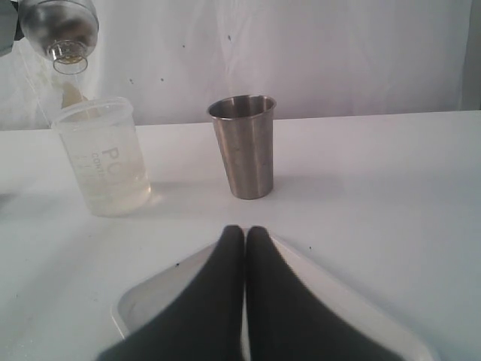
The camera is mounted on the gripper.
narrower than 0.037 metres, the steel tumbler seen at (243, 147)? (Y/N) N.
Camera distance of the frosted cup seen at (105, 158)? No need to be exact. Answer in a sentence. The camera is 0.47 metres from the frosted cup seen at (105, 158).
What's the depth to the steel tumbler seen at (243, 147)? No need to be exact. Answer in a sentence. The steel tumbler seen at (243, 147) sits about 0.46 metres away.
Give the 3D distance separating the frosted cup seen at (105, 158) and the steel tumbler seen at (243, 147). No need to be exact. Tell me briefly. 0.17 metres or so.
